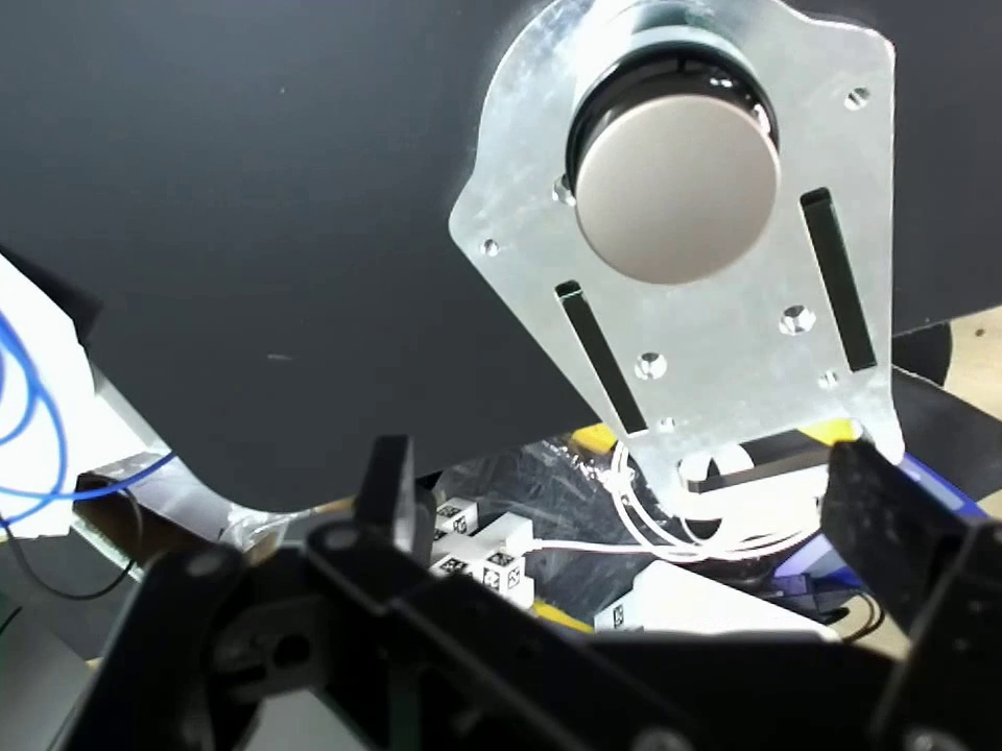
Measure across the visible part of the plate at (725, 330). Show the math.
Physical size ≈ 18.6 cm
Edge pixels: (461, 249), (892, 240)
Size in pixels = √((892 − 461)² + (249 − 240)²) = 431 px
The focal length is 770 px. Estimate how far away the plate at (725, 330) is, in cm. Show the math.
Distance = focal length × physical size ÷ size in pixels = 770 × 18.6 ÷ 431 = 33.2 cm
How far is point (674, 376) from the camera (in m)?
0.38
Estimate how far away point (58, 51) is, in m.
0.36
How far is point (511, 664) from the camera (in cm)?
8.2
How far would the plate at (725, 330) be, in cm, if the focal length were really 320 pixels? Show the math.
Distance = focal length × physical size ÷ size in pixels = 320 × 18.6 ÷ 431 = 13.8 cm
